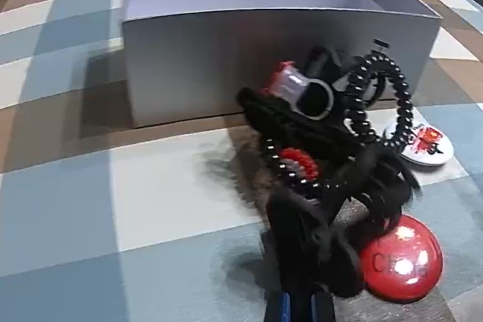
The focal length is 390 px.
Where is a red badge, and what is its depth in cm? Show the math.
Pixel: (401, 265)
Edge pixels: (381, 238), (427, 292)
Span in the image = √((427 − 381)² + (292 − 238)²) = 71 px
True span ≈ 3.1 cm
Depth = focal length × true span ÷ span in the image = 390 × 3.1 ÷ 71 = 17.0 cm
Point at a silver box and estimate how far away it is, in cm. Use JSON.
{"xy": [209, 27], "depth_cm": 16.4}
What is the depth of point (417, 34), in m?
0.207
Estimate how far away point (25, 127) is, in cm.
18.1
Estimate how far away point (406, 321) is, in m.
0.151
